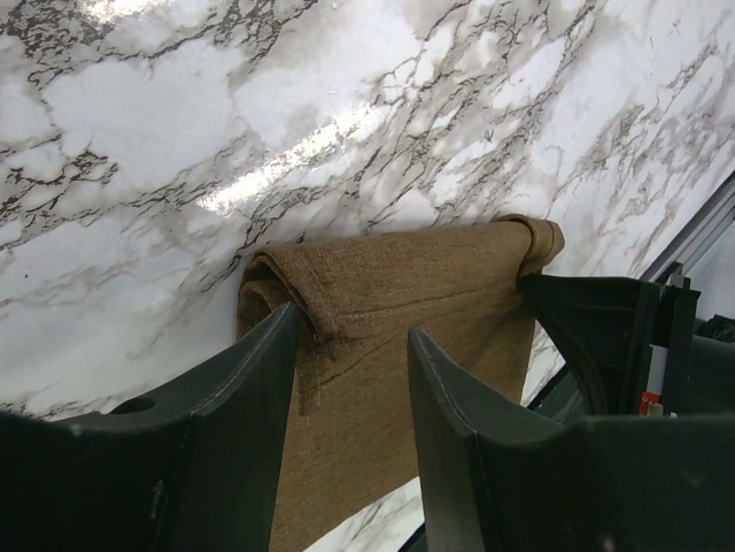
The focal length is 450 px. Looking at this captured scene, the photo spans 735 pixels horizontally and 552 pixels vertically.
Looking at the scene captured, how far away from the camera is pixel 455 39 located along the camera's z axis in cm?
22.2

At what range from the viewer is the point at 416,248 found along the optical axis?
0.762ft

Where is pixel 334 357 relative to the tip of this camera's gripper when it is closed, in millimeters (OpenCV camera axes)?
(-10, 17, 61)

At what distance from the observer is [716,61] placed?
44.0 cm

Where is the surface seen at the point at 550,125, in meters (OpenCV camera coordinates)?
(0.120, -0.104, 0.299)

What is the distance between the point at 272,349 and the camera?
124 millimetres

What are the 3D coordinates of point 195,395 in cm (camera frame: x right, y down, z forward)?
(-3.5, 2.2, 8.9)

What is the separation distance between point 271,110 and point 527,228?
0.189 metres

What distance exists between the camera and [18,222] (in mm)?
137

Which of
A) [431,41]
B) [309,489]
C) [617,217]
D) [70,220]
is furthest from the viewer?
[617,217]

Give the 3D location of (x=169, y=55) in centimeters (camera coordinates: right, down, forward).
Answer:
(-6.7, -7.5, 14.8)

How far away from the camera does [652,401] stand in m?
0.229

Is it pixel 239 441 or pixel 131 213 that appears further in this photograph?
pixel 131 213

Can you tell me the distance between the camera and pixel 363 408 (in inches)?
9.58

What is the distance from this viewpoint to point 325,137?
0.195 metres

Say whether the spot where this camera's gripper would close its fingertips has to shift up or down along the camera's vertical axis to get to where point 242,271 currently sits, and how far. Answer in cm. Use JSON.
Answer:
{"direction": "up", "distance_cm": 2.3}

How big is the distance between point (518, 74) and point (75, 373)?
267 millimetres

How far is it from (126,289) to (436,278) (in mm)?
150

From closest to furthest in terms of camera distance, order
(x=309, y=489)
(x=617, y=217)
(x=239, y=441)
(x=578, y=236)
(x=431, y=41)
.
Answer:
(x=239, y=441) < (x=431, y=41) < (x=309, y=489) < (x=578, y=236) < (x=617, y=217)

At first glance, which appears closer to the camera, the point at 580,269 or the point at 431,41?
the point at 431,41

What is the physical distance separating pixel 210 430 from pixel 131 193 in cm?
11.7

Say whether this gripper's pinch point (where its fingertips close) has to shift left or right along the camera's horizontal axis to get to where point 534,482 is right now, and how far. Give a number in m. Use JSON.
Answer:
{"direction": "right", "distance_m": 0.020}

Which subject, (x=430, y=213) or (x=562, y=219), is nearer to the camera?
(x=430, y=213)

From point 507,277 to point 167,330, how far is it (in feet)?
0.696

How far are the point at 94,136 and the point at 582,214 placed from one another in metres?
0.347

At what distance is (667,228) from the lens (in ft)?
1.681

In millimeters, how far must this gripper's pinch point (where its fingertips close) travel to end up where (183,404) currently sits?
72
